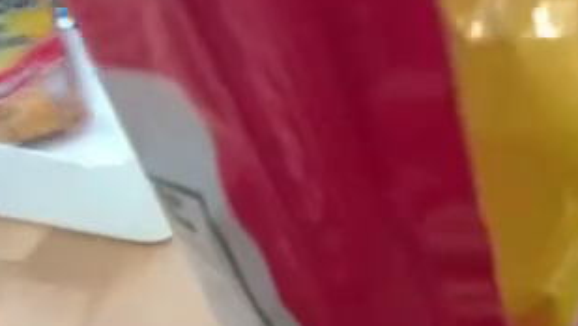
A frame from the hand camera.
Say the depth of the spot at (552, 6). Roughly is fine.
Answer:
0.05 meters.
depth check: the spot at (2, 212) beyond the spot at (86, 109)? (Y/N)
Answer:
N.
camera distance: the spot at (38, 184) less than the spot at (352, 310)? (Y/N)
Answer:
N.
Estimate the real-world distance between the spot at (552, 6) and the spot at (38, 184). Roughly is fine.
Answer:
0.38 meters.
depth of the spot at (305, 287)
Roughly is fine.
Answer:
0.06 meters.
